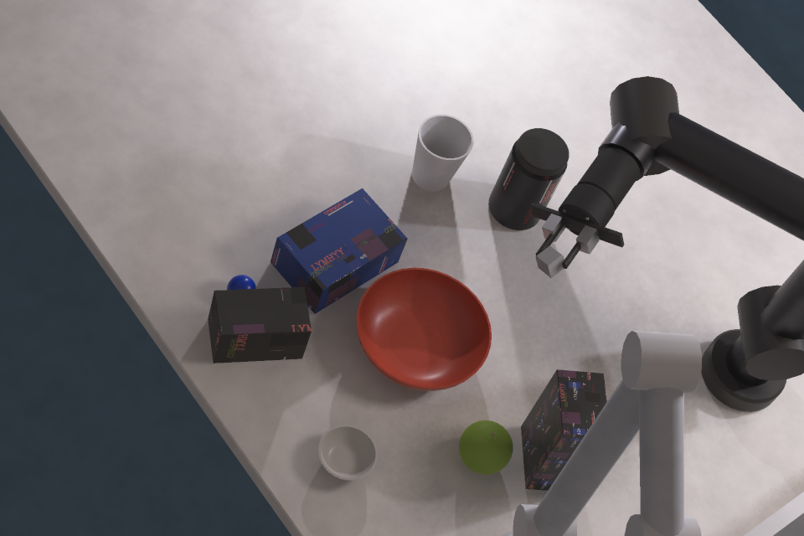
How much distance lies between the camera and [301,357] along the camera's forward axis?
210.3 cm

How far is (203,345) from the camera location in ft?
6.844

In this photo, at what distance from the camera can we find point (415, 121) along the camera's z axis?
236.7 centimetres

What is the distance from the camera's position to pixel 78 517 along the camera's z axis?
2882 mm

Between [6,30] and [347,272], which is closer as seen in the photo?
[347,272]

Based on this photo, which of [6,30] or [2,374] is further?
[2,374]

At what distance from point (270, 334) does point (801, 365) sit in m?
0.721

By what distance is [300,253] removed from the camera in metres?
2.119

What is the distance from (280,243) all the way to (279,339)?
0.148 meters

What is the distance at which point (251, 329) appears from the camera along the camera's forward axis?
202.5cm

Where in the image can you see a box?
[338,249]

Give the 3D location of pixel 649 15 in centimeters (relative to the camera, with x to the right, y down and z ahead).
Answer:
(41.1, -42.0, 259.3)

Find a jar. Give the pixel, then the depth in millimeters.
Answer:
(528, 177), 2188 millimeters

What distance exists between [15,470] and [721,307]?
137.0cm

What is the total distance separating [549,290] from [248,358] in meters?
0.463

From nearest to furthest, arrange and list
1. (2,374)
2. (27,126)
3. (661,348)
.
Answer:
(661,348) → (27,126) → (2,374)

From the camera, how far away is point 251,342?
6.705 ft

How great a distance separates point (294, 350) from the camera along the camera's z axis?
2.082 metres

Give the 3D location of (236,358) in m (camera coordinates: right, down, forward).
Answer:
(-0.220, 0.120, 2.073)
